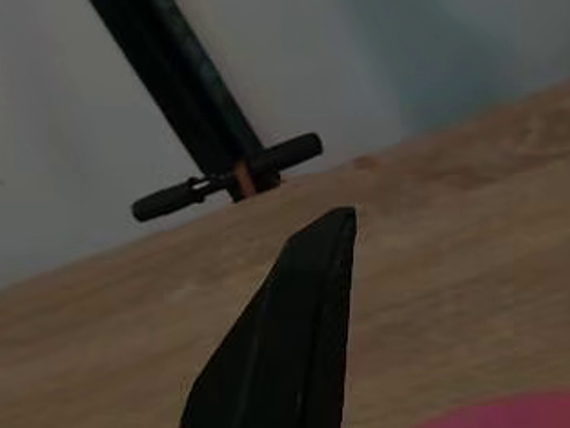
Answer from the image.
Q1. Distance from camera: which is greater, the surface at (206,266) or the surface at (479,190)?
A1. surface at (206,266)

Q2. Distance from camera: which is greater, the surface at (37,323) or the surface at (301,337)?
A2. surface at (37,323)

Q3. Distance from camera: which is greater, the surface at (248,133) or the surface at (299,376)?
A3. surface at (248,133)

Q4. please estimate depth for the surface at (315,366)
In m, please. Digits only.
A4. 0.078

